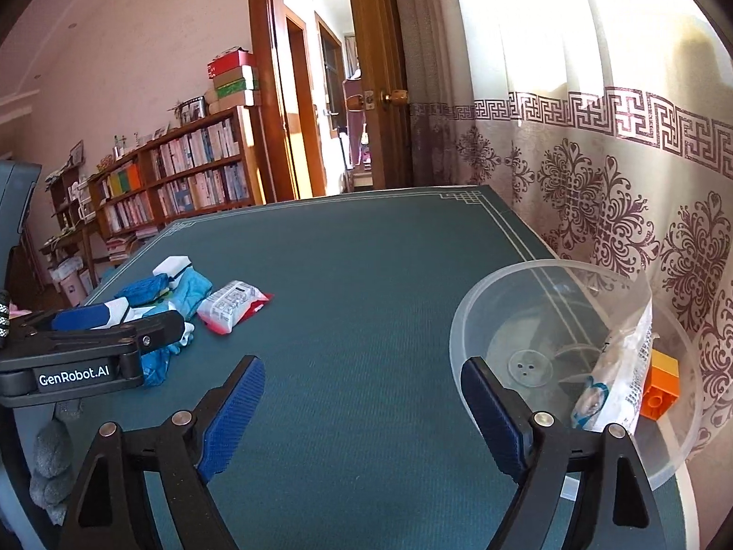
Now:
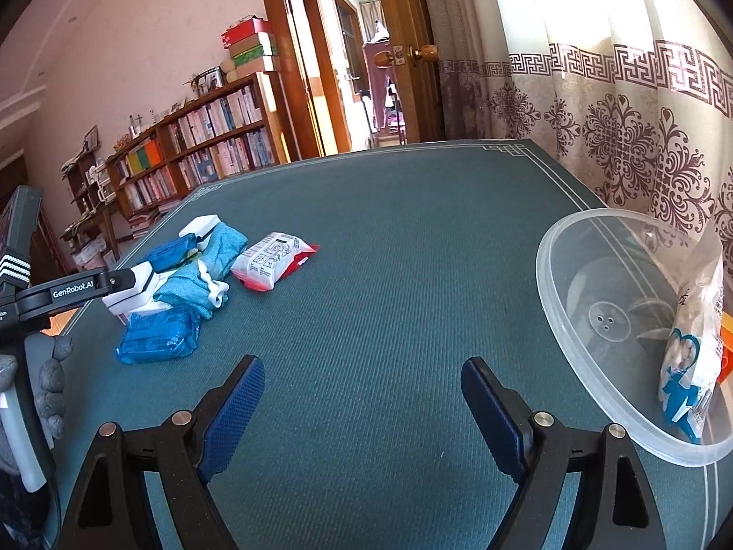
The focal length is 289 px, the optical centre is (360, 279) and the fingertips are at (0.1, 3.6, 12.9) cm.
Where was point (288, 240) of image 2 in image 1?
[246, 289]
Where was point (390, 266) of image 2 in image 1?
[339, 314]
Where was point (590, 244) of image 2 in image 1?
[522, 294]
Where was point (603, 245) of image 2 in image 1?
[539, 293]
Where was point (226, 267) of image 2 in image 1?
[193, 308]
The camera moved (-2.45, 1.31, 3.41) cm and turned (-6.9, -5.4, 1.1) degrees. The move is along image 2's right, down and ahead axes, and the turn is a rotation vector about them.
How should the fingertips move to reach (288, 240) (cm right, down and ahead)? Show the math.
Match in image 1: (246, 289)
Lens distortion: too large to triangulate
Depth ≈ 25.3 cm
Right of the camera ≈ -6.5 cm
Down from the camera ≈ -3.5 cm
From the fingertips = (right, down, depth) - fingertips = (-6.5, -3.5, 25.3) - (0.1, 3.6, 12.9) = (-6.6, -7.1, 12.4) cm
Is that point where the fingertips would close? no
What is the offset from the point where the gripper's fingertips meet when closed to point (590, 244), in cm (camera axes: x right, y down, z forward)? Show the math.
Match in image 1: (522, 294)
Lens distortion: too large to triangulate
Depth ≈ 18.4 cm
Right of the camera ≈ 19.3 cm
Down from the camera ≈ -2.9 cm
From the fingertips = (right, down, depth) - fingertips = (19.3, -2.9, 18.4) - (0.1, 3.6, 12.9) = (19.2, -6.5, 5.5) cm
Is that point where the fingertips would close? no
